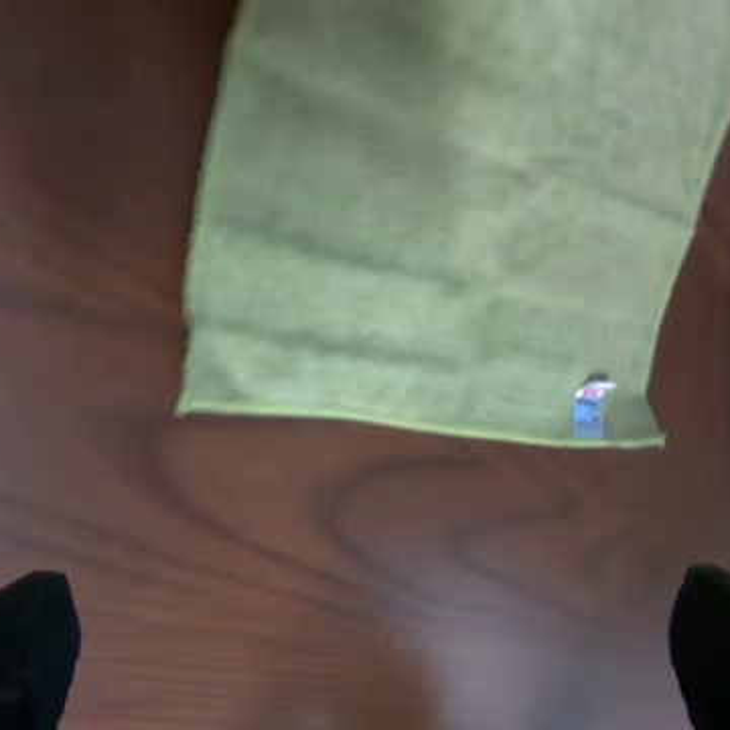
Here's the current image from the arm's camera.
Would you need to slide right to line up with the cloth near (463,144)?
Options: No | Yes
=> Yes
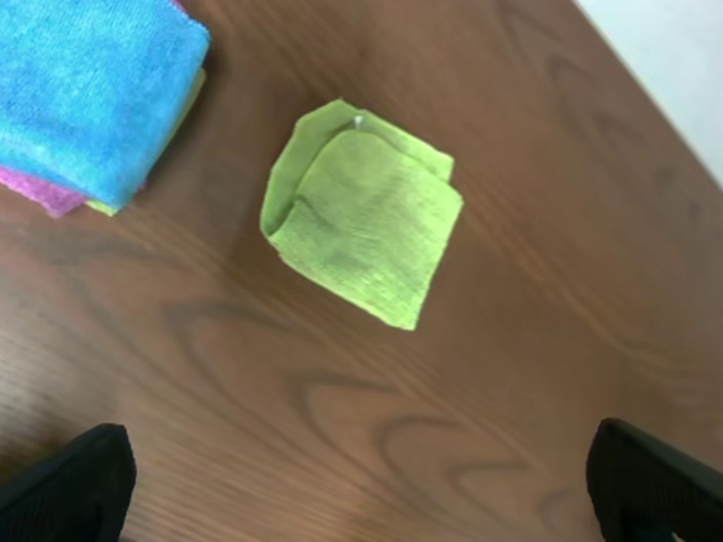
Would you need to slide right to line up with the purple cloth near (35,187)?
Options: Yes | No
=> No
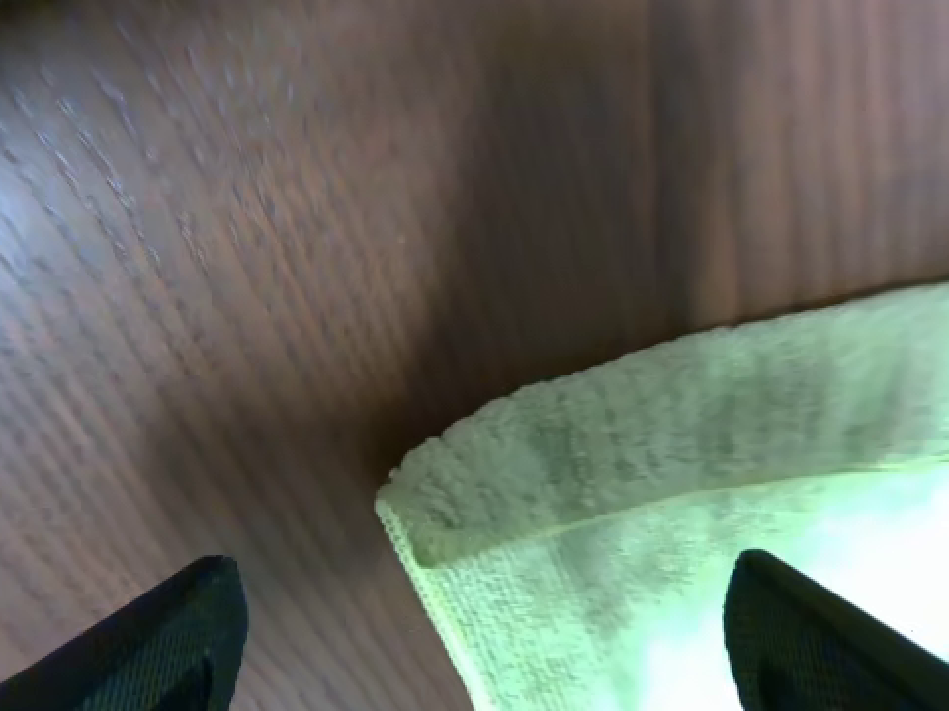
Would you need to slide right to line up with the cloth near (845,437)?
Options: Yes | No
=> Yes
